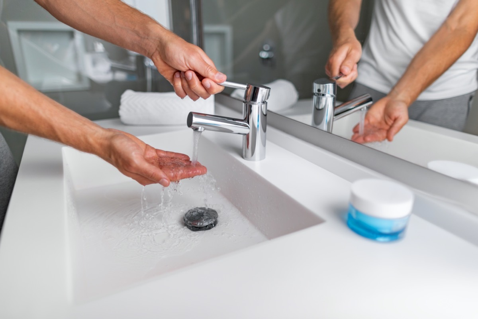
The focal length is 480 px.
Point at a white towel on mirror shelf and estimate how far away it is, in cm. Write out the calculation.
Position in the image: (159, 108)
Endpoints: (119, 109), (213, 107)
Size in pixels = sqrt((213 - 119)^2 + (109 - 107)^2) = 94 px
Physical size ≈ 21.3 cm
Depth = focal length * physical size / size in pixels = 480 * 21.3 / 94 = 108.8 cm
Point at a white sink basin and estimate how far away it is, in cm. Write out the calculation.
Position in the image: (158, 231)
Endpoints: (69, 231), (319, 217)
Size in pixels = sqrt((319 - 69)^2 + (231 - 217)^2) = 250 px
Physical size ≈ 43.4 cm
Depth = focal length * physical size / size in pixels = 480 * 43.4 / 250 = 83.3 cm
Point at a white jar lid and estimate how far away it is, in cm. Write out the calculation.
Position in the image: (381, 198)
Endpoints: (351, 192), (412, 204)
Size in pixels = sqrt((412 - 351)^2 + (204 - 192)^2) = 62 px
Physical size ≈ 7.8 cm
Depth = focal length * physical size / size in pixels = 480 * 7.8 / 62 = 60.4 cm
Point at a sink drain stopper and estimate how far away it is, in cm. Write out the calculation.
Position in the image: (200, 218)
Endpoints: (184, 220), (217, 217)
Size in pixels = sqrt((217 - 184)^2 + (220 - 217)^2) = 33 px
Physical size ≈ 5.8 cm
Depth = focal length * physical size / size in pixels = 480 * 5.8 / 33 = 84.4 cm
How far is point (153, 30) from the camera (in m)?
0.901
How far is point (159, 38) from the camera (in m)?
0.895
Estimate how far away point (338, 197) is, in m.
0.743
